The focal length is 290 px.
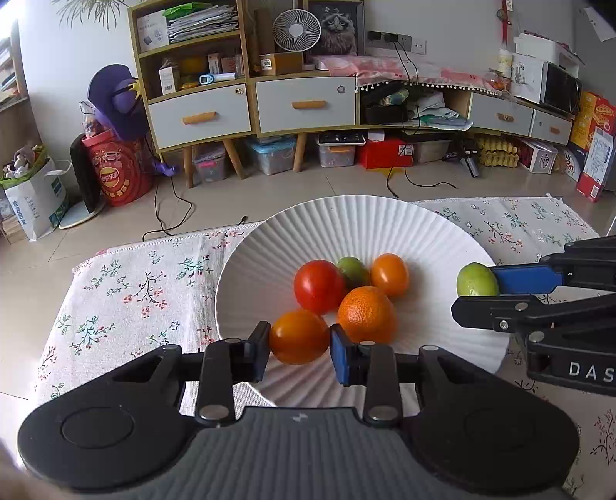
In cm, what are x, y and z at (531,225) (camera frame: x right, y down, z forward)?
(30.8, -5.0, 28.6)

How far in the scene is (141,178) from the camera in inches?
40.81

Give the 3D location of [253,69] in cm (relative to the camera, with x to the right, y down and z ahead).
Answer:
(-15.7, -67.1, 82.2)

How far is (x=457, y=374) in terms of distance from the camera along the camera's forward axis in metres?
0.076

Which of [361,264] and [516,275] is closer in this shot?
[516,275]

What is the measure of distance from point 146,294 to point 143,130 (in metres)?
0.987

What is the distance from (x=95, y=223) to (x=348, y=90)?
1117 millimetres

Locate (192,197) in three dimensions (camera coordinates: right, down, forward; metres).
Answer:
(-0.403, -0.250, 1.015)

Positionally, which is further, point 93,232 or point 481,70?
point 481,70

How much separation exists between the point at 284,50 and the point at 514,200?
949 mm

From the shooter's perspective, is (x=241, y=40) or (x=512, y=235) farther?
(x=241, y=40)

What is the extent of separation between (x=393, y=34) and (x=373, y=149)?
1.912 feet

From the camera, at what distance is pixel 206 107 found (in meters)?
0.840

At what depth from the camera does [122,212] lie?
99.4 cm

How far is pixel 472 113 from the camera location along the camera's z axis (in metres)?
0.941

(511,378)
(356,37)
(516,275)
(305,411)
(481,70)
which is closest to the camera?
(305,411)

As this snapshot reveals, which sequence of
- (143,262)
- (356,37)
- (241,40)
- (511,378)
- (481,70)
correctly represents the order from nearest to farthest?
(511,378) → (143,262) → (241,40) → (356,37) → (481,70)

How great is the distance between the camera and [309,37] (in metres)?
0.808

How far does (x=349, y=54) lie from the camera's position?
3.184 feet

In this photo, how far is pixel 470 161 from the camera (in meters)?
1.040

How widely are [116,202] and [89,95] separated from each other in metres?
0.482

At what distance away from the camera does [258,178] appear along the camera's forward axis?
1081 mm

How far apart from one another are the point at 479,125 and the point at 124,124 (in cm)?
146.5
